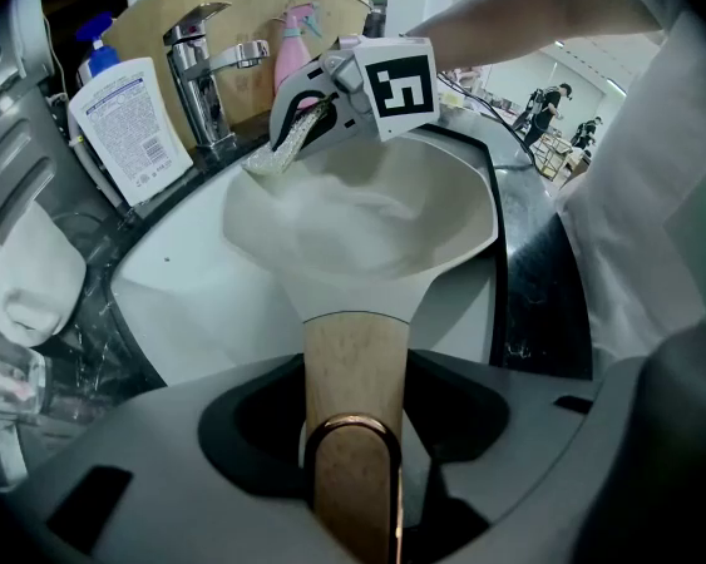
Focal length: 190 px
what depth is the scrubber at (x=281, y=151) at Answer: 18.2 cm
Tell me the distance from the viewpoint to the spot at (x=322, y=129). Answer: 18.1 cm
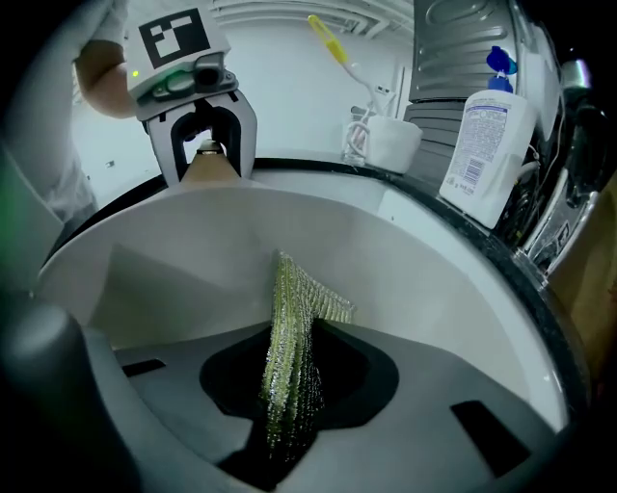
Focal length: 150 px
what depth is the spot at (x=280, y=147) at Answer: 40.4 cm
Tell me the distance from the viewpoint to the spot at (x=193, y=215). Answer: 9.5 cm
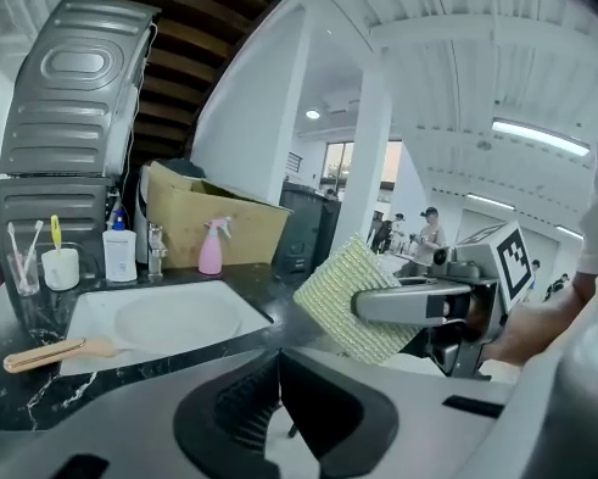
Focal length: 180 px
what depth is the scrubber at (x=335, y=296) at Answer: 16.9 cm
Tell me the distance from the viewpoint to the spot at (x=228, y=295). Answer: 52.3 cm
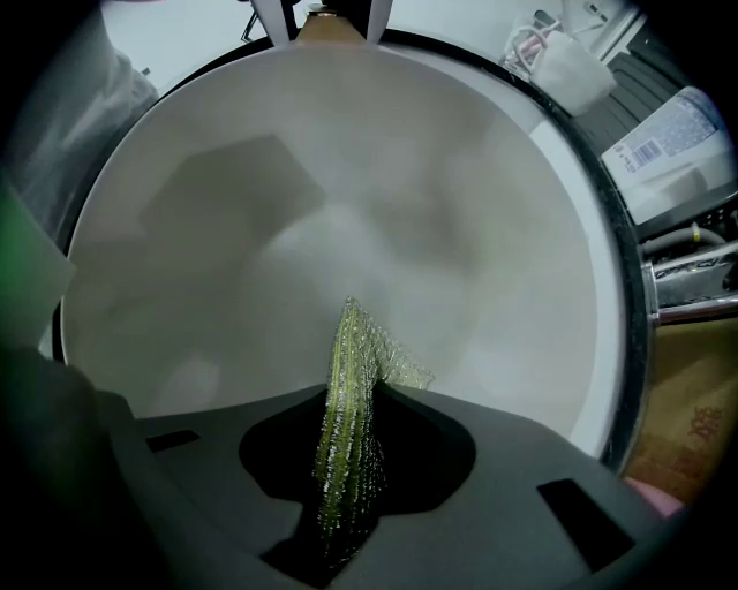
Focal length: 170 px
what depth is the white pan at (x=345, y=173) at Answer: 12.7 cm
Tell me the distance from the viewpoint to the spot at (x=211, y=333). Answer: 10.2 cm
